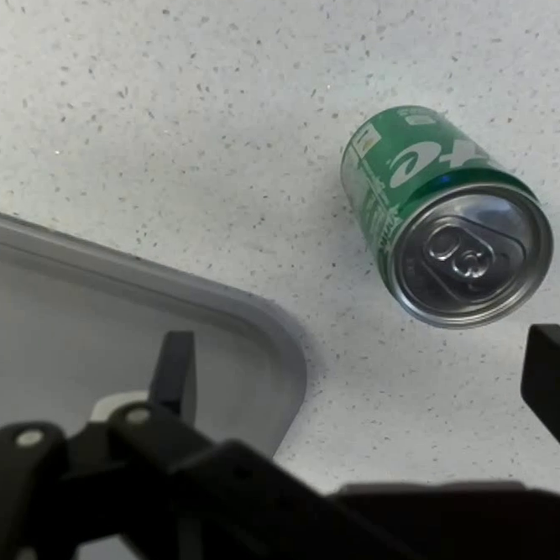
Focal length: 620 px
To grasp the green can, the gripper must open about 0.051 meters.
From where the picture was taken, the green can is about 0.196 meters away.
